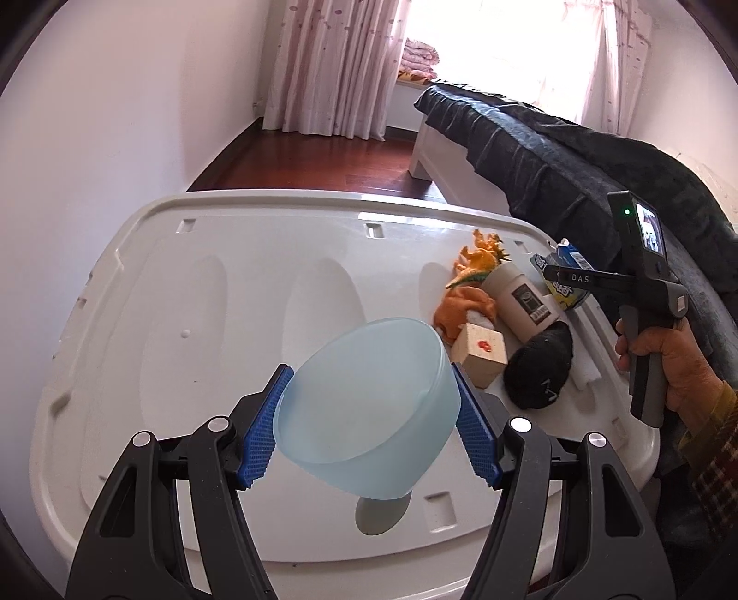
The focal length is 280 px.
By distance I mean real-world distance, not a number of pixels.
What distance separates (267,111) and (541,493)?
1980mm

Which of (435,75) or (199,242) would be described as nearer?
(199,242)

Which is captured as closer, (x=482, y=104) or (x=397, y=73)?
(x=482, y=104)

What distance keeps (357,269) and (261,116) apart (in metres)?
1.818

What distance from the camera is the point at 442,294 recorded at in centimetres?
27.5

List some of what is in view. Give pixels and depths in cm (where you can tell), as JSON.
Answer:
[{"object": "orange dinosaur", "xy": [480, 263], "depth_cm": 27.1}, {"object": "pale blue bowl", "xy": [369, 406]}, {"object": "carton", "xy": [567, 295], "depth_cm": 27.4}, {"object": "wooden block", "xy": [480, 353], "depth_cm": 19.6}, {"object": "black cloth", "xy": [540, 369], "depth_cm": 18.5}, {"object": "white bottle", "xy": [524, 300], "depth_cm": 23.4}]

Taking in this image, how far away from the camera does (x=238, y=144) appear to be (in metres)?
1.231

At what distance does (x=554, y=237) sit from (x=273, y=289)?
471mm

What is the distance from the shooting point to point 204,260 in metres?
0.243

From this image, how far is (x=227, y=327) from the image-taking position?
20.3 cm

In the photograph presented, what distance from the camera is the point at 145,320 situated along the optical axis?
0.605 feet

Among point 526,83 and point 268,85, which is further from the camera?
point 526,83

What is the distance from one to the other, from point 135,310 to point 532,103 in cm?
320.1

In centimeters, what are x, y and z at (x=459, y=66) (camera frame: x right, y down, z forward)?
(67.3, -178.7, 154.7)

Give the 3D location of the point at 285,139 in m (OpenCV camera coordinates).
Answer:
(-0.536, -0.999, 1.511)

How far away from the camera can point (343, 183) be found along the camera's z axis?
1.199 m

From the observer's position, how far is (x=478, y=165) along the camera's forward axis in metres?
0.655

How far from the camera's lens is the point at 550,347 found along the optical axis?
191mm
